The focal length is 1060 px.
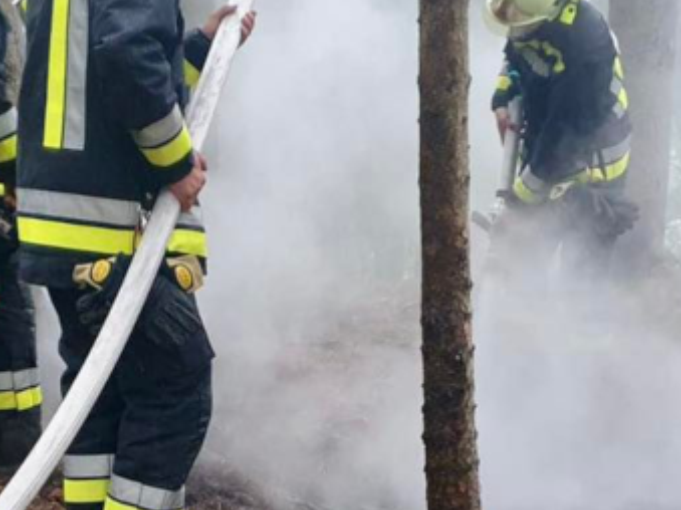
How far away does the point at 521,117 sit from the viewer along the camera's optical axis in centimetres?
692

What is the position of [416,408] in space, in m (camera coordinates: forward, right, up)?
(6.32, 0.46, -0.92)

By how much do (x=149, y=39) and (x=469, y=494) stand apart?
171 cm

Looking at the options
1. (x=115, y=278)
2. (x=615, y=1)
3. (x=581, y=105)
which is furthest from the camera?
(x=615, y=1)

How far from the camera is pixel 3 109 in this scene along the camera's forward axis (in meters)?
4.13

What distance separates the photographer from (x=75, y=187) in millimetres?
3307

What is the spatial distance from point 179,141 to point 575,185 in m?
3.98

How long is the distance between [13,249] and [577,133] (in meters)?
3.67

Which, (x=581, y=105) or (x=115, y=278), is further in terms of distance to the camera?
(x=581, y=105)

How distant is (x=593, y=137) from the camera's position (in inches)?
257

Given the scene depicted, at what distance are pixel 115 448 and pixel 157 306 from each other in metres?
0.58

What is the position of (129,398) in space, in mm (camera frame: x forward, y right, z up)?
(3376, -674, -460)

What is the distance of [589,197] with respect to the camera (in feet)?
21.9

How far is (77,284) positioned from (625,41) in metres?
5.47

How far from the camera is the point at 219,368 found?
6.92 metres

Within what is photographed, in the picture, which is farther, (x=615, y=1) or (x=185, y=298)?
(x=615, y=1)

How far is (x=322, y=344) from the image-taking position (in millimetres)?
7718

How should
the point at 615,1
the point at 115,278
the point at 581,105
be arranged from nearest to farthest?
1. the point at 115,278
2. the point at 581,105
3. the point at 615,1

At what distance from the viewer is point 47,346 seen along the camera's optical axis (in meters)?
6.37

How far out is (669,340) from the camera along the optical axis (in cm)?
718

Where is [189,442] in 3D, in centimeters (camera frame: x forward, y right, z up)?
(337, -48, -60)

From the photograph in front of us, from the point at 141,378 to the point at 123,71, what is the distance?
0.95 meters
